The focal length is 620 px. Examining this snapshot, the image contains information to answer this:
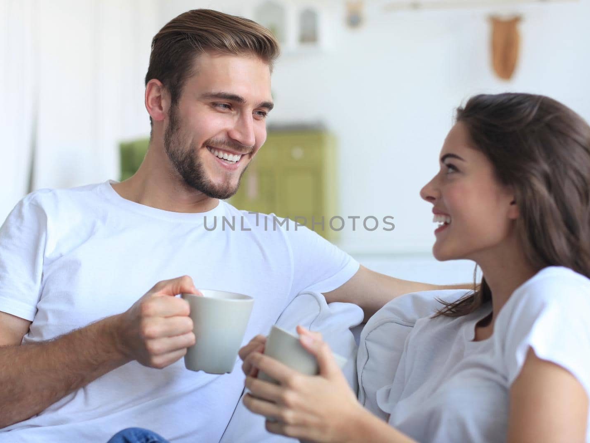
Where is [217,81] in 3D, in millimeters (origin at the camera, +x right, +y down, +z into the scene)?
(-186, -338, 1507)

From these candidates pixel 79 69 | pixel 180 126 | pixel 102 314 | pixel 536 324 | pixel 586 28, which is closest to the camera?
pixel 536 324

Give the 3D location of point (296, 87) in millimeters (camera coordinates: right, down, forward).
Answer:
(12, -1264, 5906)

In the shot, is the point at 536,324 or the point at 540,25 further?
the point at 540,25

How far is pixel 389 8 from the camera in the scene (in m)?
5.67

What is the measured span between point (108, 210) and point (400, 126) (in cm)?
460

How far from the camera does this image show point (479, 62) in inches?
219

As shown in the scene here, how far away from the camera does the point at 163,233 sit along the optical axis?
143 cm

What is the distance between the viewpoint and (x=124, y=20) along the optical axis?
5.04 m

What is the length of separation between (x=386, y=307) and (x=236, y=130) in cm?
56

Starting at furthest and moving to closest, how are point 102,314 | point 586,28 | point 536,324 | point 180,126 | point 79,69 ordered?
point 586,28 → point 79,69 → point 180,126 → point 102,314 → point 536,324

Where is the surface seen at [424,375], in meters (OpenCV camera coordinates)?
(0.23, 0.27, 1.09)

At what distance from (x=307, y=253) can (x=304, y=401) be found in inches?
28.7

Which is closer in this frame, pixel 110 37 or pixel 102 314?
pixel 102 314

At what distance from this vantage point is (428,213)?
5.71 metres

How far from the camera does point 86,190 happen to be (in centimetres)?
149

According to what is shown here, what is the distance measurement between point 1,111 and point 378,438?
10.6 ft

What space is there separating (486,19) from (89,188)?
16.0 ft

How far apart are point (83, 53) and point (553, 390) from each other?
417 centimetres

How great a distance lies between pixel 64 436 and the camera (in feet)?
3.92

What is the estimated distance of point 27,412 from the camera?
1.19 meters

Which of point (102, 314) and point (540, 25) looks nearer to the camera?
point (102, 314)

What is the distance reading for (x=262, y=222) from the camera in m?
1.54
